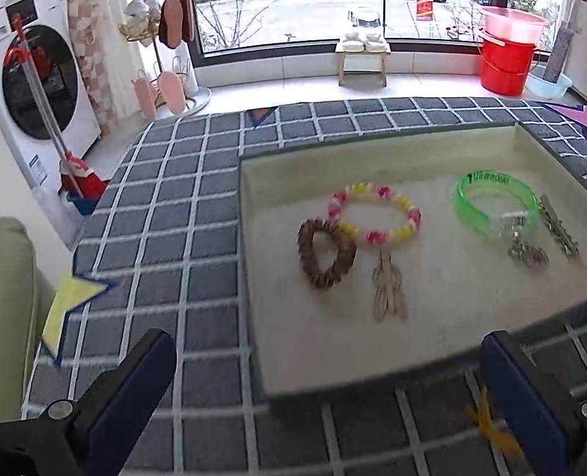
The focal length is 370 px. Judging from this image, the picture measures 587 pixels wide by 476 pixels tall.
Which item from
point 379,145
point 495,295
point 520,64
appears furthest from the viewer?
point 520,64

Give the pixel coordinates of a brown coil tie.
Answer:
[325,253]

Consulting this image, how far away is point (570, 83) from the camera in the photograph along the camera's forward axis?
61.05 inches

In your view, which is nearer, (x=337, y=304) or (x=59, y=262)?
(x=337, y=304)

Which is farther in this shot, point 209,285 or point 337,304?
point 209,285

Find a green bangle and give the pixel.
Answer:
(497, 199)

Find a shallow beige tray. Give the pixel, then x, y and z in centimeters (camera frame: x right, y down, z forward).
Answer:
[442, 338], at (9.1, 6.3, 20.6)

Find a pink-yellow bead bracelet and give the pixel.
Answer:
(375, 214)

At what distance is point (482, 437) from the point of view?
0.526 feet

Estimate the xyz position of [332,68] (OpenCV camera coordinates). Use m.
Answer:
(0.205, -0.942, 1.870)

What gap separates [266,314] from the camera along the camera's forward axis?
9.13 inches

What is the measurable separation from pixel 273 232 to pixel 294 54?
183.9 centimetres

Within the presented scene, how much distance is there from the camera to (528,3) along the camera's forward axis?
1499 millimetres

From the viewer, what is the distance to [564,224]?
25.8 centimetres

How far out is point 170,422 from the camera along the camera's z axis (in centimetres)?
18.9

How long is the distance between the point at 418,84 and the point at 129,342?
1.929 m

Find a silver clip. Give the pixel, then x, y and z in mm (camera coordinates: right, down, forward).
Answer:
(559, 227), at (220, -8, 246)

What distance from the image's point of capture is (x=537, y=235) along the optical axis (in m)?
0.252

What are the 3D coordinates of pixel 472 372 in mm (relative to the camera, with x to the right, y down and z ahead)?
(105, 82, 190)

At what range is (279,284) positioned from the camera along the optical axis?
0.249m

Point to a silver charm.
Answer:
(528,252)

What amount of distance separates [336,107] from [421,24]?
1803 mm

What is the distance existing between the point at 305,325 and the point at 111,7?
1915 millimetres
